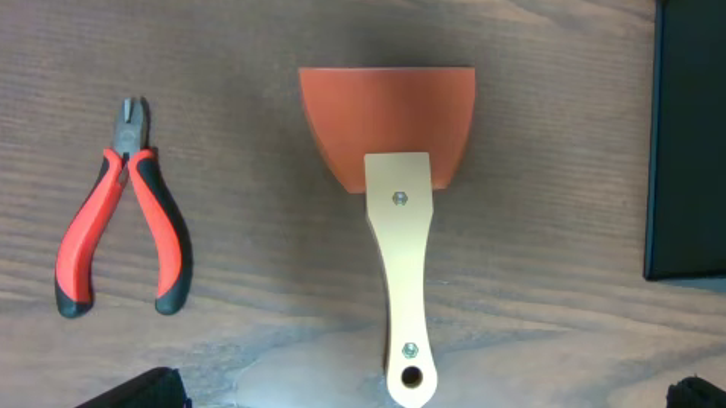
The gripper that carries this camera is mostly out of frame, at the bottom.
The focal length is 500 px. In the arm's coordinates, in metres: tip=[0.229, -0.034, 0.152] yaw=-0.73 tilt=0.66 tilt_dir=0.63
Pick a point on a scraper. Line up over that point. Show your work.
Scraper: at (393, 133)
Going straight down, the gripper lands at: (377, 349)
Offset right in the image: about 0.005 m
Offset up in the image: about 0.112 m
Image right, in the arm's axes = (cos(yaw), sin(yaw)) = (cos(-0.73), sin(-0.73)) = (0.745, -0.667)
Image up, in the arm's axes = (-sin(yaw), cos(yaw)) = (0.667, 0.745)
Move = offset right * image right + offset up * image up = 0.005 * (0.745, -0.667) + 0.112 * (0.667, 0.745) = (0.078, 0.080) m
Target = tip + move = (0.229, -0.034) + (0.078, 0.080) = (0.307, 0.046) m
Length of the move = sqrt(0.078^2 + 0.080^2) = 0.112 m
Lined up before the move (within 0.02 m)? 0.112 >= 0.02, so no
